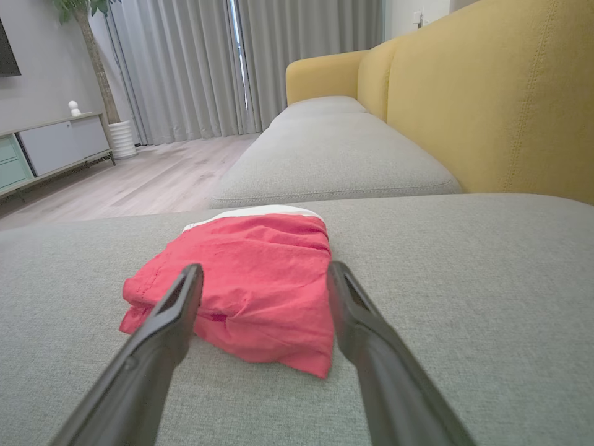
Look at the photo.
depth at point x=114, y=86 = 3.345 meters
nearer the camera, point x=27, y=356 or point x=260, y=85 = Point x=27, y=356
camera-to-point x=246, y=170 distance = 0.770 meters
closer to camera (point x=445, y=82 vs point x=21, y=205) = Point x=445, y=82
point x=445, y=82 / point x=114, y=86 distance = 3.713 meters
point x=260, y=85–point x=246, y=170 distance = 3.072 meters
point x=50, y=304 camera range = 0.274 meters
